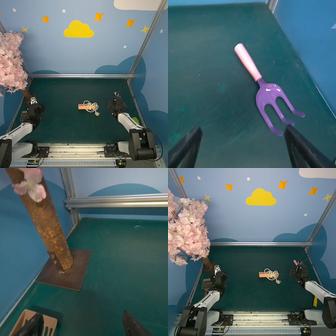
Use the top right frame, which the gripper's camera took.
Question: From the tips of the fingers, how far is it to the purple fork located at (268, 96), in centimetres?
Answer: 13.9 centimetres

